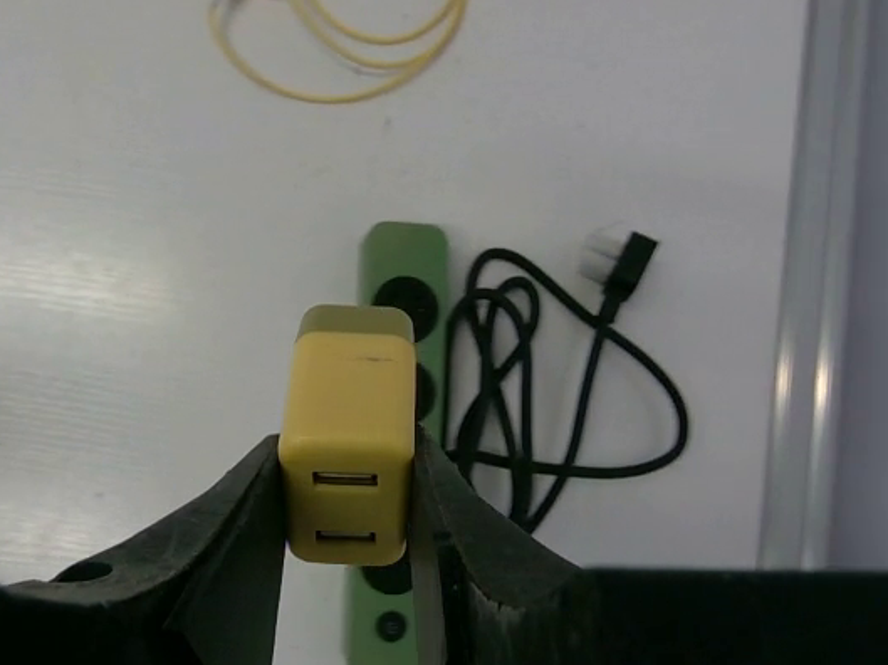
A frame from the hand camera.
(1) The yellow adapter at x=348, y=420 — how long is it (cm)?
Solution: Roughly 5.7 cm.
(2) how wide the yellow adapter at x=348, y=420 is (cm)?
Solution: About 2.5 cm, judging by the image.
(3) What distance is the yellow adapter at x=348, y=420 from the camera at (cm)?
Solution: I'd say 12.4 cm.
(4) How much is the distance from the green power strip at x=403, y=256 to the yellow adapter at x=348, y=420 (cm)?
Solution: Roughly 24.5 cm.
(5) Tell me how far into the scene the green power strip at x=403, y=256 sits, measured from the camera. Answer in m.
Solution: It's 0.358 m away.
